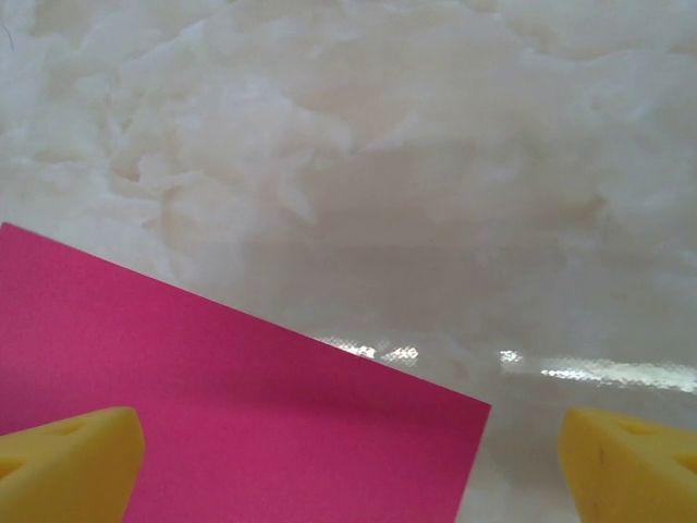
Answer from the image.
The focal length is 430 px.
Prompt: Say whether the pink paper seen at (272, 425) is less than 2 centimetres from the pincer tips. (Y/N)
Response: N

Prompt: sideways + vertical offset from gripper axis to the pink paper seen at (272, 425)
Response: left 2.4 centimetres / down 3.0 centimetres

